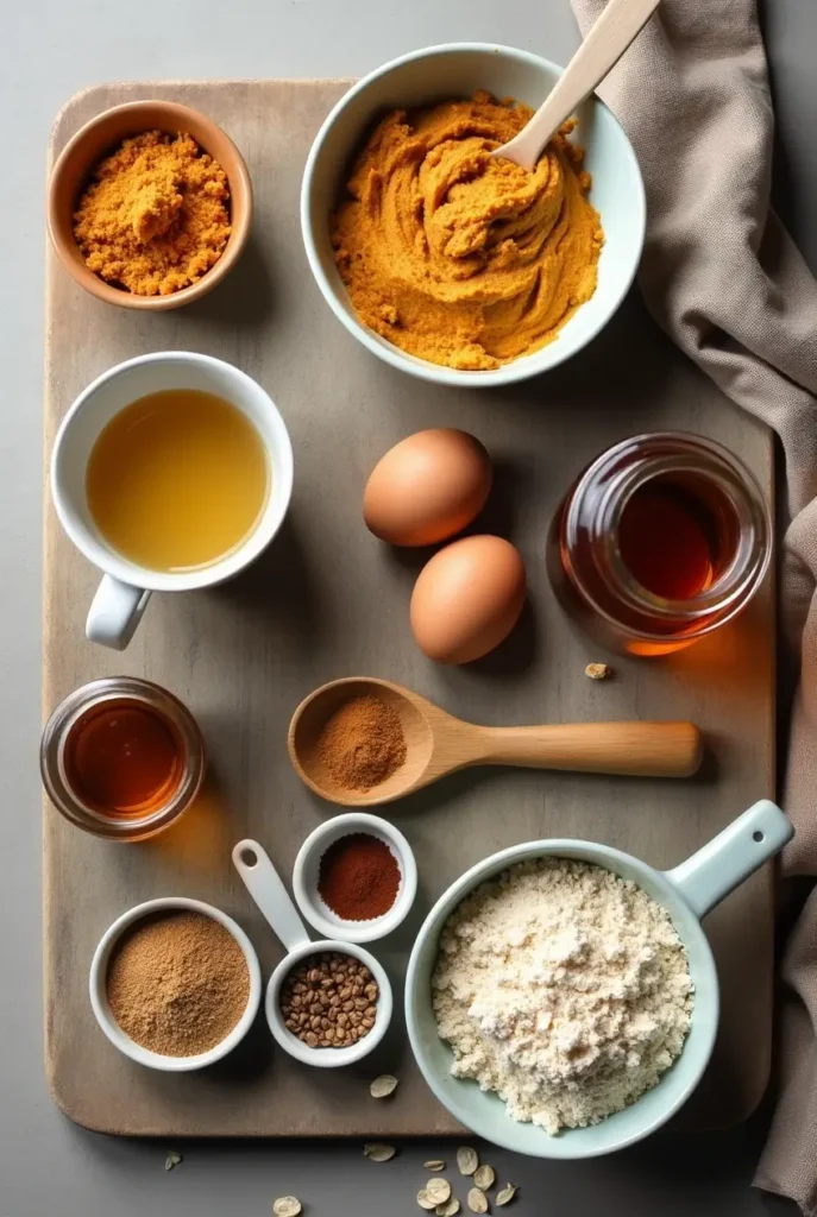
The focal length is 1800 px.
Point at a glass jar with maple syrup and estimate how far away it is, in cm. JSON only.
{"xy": [660, 542], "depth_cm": 77.0}
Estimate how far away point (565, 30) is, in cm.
83.1
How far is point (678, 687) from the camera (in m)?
0.797
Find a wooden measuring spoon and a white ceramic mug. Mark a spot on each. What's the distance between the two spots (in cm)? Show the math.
Wooden measuring spoon: at (485, 743), depth ~ 78.1 cm
White ceramic mug: at (73, 467), depth ~ 74.9 cm
Offset across the image ~ 20.9 cm
Depth offset = 78.1 - 74.9 = 3.2 cm
Straight-line distance = sqrt(offset across the image**2 + depth offset**2) = sqrt(20.9**2 + 3.2**2) = 21.1 cm
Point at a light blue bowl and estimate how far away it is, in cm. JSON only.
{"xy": [683, 913], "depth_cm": 73.4}
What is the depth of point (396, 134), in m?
0.766
